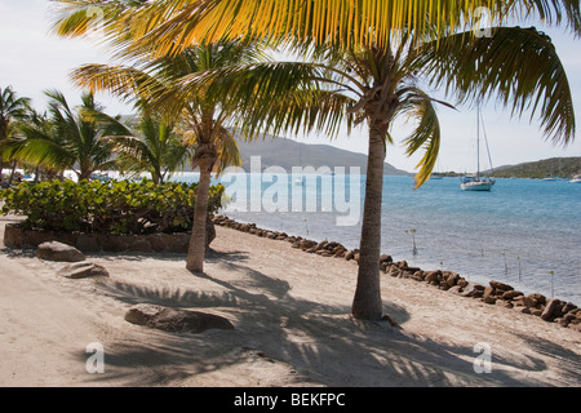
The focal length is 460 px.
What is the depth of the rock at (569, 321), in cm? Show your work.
Opposite edges: (559, 323), (578, 319)
True span ≈ 37.5 cm
Span in the image = √((578 − 559)² + (323 − 319)²) = 19 px
Depth = focal length × true span ÷ span in the image = 460 × 37.5 ÷ 19 = 907.9 cm
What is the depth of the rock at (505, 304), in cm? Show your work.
Opposite edges: (495, 303), (513, 306)
True span ≈ 40.2 cm
Span in the image = √((513 − 495)² + (306 − 303)²) = 18 px
Depth = focal length × true span ÷ span in the image = 460 × 40.2 ÷ 18 = 1027.3 cm
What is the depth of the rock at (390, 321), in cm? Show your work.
Opposite edges: (382, 316), (400, 327)
True span ≈ 31.6 cm
Span in the image = √((400 − 382)² + (327 − 316)²) = 21 px
Depth = focal length × true span ÷ span in the image = 460 × 31.6 ÷ 21 = 692.2 cm
